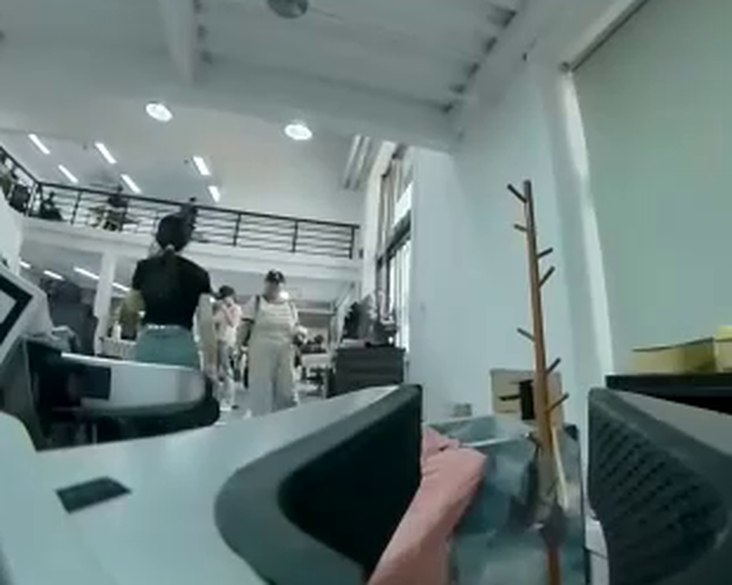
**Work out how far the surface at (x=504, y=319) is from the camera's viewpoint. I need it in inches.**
70.0 in

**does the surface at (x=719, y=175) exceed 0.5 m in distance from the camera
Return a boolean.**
true

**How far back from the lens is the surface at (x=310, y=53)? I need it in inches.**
83.2 in

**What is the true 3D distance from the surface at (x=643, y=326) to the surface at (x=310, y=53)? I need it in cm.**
246.8 cm

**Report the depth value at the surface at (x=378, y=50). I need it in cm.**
199.9 cm

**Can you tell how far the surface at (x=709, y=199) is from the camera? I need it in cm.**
73.2 cm

